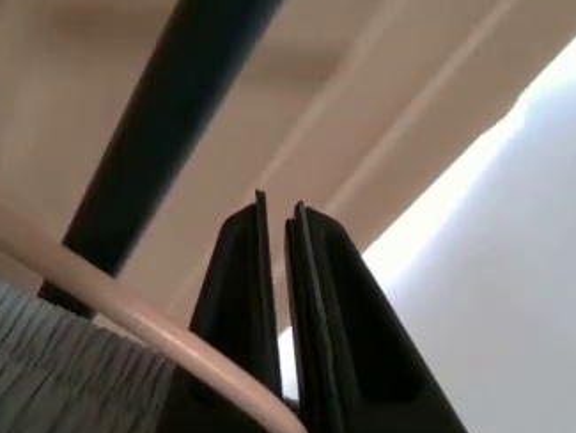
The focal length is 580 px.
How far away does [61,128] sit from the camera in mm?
411

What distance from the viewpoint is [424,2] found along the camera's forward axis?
577mm

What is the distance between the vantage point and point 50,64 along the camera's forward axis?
359 mm

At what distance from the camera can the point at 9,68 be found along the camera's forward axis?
0.340 m

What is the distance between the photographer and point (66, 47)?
1.170 feet

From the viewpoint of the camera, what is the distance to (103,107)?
42.2 centimetres
